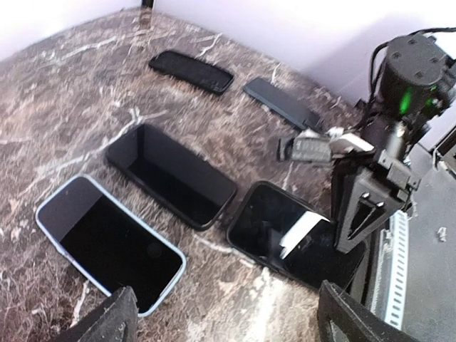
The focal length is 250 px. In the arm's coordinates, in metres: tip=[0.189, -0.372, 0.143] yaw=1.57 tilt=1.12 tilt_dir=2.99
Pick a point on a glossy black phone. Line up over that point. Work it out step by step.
Glossy black phone: at (269, 210)
Where the gripper would land: (186, 320)
Error right in the image ≈ 0.076 m
Error up in the image ≈ 0.108 m
Image right, in the arm's axes = (cos(yaw), sin(yaw)) = (cos(1.57), sin(1.57)) = (0.001, 1.000)
Image up, in the arm's axes = (-sin(yaw), cos(yaw)) = (-1.000, 0.001)
Move = error right * image right + error up * image up = 0.076 * (0.001, 1.000) + 0.108 * (-1.000, 0.001) = (-0.108, 0.076) m
Goal = tip + move = (0.189, -0.372) + (-0.108, 0.076) = (0.081, -0.296) m
Distance to move = sqrt((-0.108)^2 + 0.076^2) = 0.132 m
Already lined up (within 0.02 m)? 0.132 >= 0.02, so no
